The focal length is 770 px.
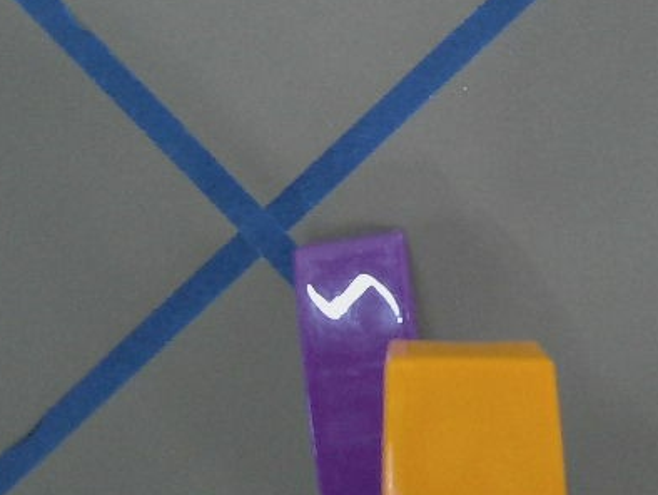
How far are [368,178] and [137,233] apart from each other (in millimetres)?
71

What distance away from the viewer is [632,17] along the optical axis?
0.214 metres

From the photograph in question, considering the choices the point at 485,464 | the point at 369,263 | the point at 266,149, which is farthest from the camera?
the point at 266,149

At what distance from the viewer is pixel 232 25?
228 mm

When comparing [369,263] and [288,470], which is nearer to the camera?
[369,263]

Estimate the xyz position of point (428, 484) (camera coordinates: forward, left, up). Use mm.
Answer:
(133, -17, -40)

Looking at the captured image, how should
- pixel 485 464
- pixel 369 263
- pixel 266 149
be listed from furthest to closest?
1. pixel 266 149
2. pixel 369 263
3. pixel 485 464

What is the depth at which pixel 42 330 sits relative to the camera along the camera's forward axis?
24.3 cm

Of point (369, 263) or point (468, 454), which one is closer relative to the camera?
point (468, 454)

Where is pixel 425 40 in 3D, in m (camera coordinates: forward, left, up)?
(0.222, -0.028, 0.061)

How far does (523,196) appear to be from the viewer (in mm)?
223

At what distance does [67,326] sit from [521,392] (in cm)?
15.5

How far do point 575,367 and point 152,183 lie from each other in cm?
13.7

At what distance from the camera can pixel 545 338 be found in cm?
22.7

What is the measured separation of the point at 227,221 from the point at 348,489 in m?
0.083

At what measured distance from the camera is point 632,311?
0.223m

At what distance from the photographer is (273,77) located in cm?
22.8

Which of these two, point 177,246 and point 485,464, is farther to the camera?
point 177,246

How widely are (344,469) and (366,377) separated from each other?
2.4cm

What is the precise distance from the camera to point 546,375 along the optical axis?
0.443ft

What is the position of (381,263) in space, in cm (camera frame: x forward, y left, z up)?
(20.7, -1.4, -0.4)

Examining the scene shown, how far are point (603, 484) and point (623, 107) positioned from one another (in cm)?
11.2

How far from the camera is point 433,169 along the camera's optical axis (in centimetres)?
22.5
